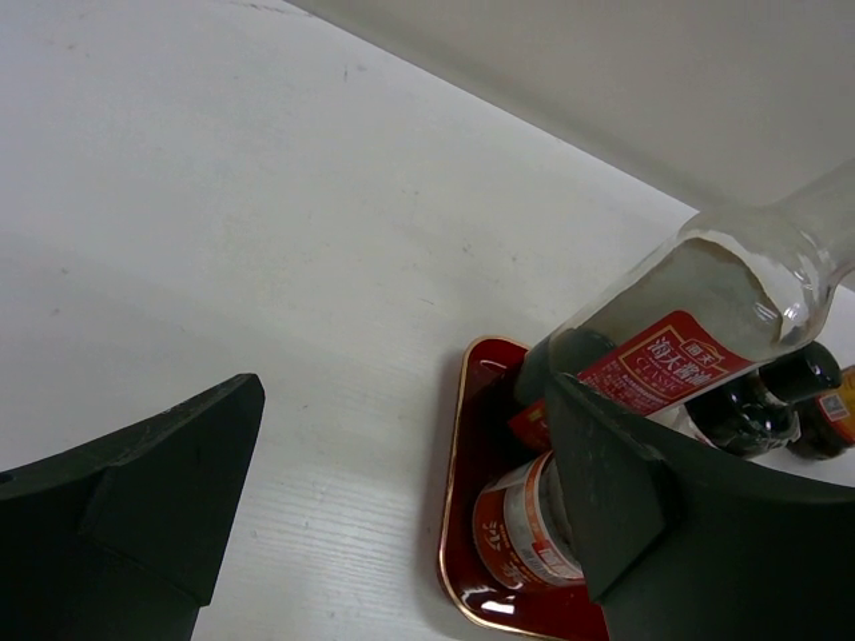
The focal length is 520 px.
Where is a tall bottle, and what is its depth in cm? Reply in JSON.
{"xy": [735, 293], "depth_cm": 18.8}
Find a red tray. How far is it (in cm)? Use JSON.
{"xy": [485, 453], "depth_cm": 29.9}
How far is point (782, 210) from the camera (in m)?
0.19
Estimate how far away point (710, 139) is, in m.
0.56
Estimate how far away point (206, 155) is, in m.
0.34
